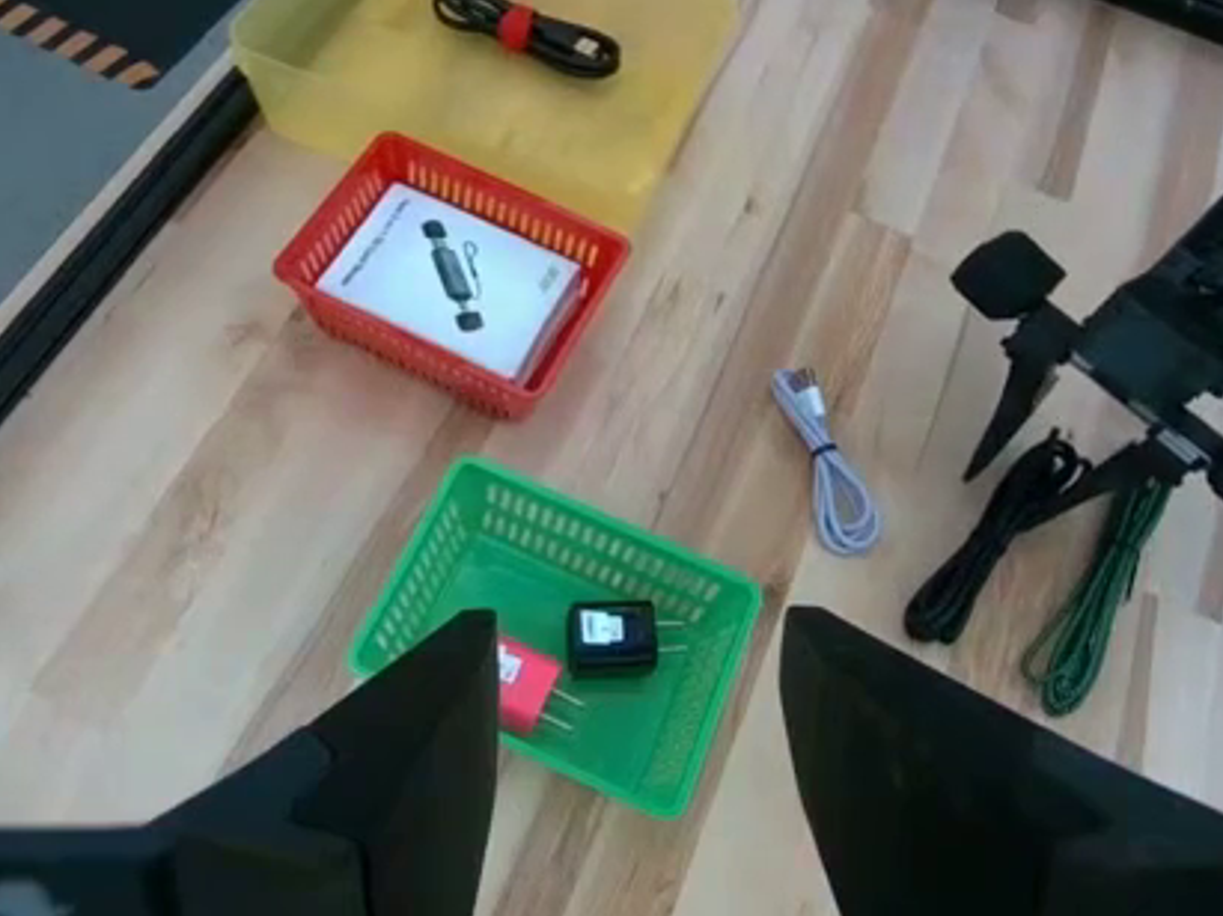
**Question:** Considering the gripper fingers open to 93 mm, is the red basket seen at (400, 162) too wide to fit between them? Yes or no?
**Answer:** Yes.

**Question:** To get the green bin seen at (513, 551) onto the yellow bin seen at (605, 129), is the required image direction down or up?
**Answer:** Up.

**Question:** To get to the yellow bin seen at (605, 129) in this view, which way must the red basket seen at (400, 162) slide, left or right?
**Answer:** Right.

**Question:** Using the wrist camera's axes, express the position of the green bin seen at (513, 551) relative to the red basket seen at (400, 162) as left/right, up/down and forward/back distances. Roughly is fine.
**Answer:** Right: 65 mm, then down: 212 mm, then back: 46 mm.

